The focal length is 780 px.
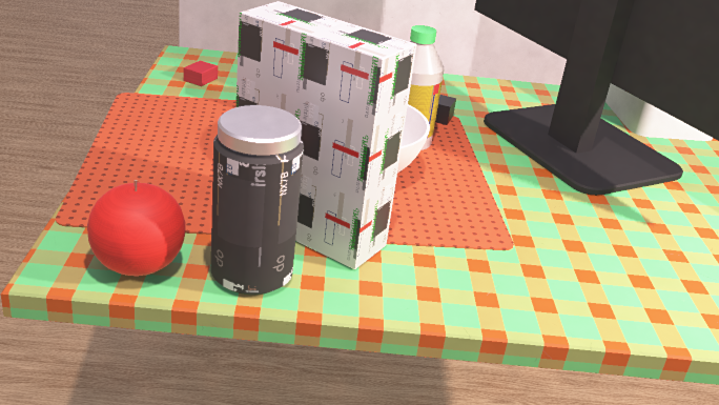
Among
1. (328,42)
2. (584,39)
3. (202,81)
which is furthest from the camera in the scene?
(202,81)

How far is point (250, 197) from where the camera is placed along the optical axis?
629 millimetres

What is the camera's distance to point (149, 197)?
2.175 ft

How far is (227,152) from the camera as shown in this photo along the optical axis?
621 millimetres

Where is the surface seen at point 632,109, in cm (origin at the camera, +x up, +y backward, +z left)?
(12.8, -109.1, -37.6)

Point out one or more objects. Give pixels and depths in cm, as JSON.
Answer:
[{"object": "monitor", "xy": [652, 34], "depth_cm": 88.9}, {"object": "box", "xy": [336, 117], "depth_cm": 67.6}, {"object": "block", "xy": [200, 73], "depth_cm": 105.7}, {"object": "jar", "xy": [255, 198], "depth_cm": 63.0}]

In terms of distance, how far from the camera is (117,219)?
64.6 centimetres

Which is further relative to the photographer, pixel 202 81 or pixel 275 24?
pixel 202 81

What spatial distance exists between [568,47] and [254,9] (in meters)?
0.474

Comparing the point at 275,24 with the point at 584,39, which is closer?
the point at 275,24

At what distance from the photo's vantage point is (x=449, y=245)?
788 mm

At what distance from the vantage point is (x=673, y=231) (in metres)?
0.866

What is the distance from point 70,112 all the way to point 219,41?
4.165ft

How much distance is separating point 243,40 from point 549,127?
1.637ft

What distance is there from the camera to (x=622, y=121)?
1118 mm

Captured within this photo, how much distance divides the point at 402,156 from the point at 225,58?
451 mm

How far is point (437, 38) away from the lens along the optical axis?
1345mm

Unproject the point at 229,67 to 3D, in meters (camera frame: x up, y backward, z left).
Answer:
(0.197, -1.137, 0.190)
